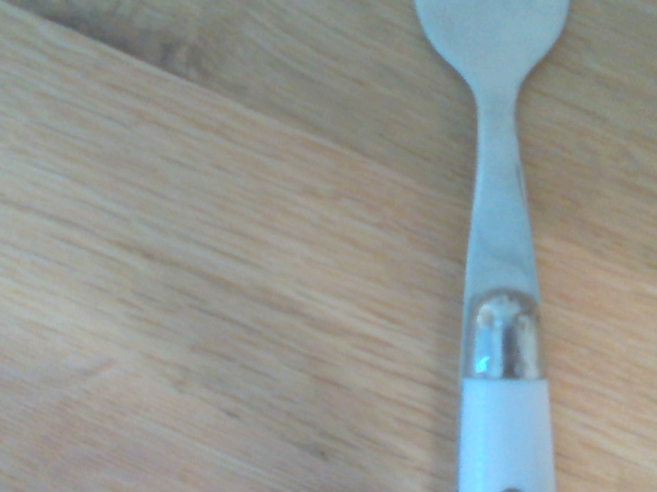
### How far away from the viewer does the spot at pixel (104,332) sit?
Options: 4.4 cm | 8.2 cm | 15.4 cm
15.4 cm

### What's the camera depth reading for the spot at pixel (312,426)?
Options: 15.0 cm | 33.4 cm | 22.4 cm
15.0 cm

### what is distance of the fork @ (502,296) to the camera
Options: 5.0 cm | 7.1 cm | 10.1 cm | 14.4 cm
14.4 cm

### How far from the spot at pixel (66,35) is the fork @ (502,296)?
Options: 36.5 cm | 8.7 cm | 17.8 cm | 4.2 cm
8.7 cm

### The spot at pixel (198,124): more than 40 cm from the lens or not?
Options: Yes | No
No

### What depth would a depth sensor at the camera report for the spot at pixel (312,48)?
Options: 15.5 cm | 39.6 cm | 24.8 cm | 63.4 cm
15.5 cm

